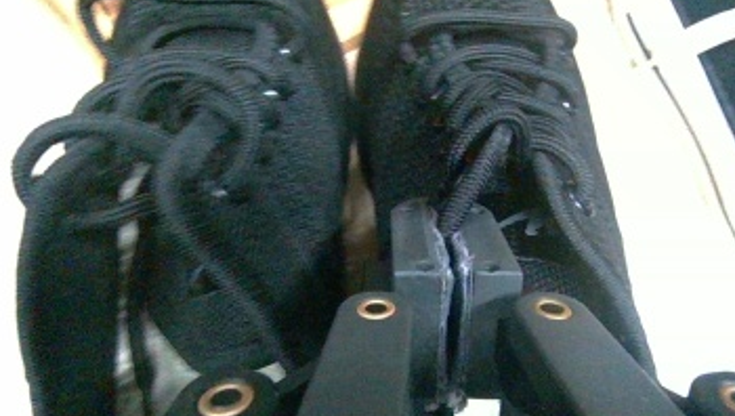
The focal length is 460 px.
Does the camera see the spot at pixel (414, 238) at a greater distance than the spot at pixel (668, 248)?

No

Of the two, the spot at pixel (177, 93) and the spot at pixel (66, 26), which is closest to the camera?

The spot at pixel (177, 93)

how far behind the spot at pixel (492, 318), depth-wise, is the spot at pixel (164, 7)?

71 millimeters

What's the camera's distance to the spot at pixel (66, 87)?

234 millimeters

how far apart the spot at pixel (66, 87) and the spot at pixel (66, 26)

37 millimeters

